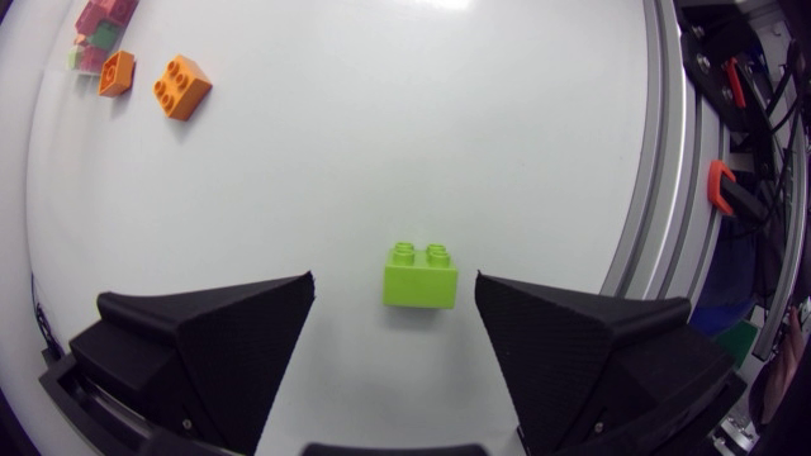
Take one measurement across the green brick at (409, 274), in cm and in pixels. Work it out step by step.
Real size ≈ 3.1 cm
Opposite edges: (384, 273), (456, 277)
Size in the image = √((456 − 384)² + (277 − 273)²) = 72 px
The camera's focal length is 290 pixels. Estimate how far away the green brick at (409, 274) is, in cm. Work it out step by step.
Distance from the camera = focal length × real size / size in the image = 290 × 3.1 / 72 = 12.5 cm
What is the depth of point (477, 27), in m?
0.136
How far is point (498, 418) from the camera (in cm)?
16.0
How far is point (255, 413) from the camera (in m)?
0.065
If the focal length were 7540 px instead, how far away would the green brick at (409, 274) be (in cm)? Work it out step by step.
Distance from the camera = focal length × real size / size in the image = 7540 × 3.1 / 72 = 324.6 cm
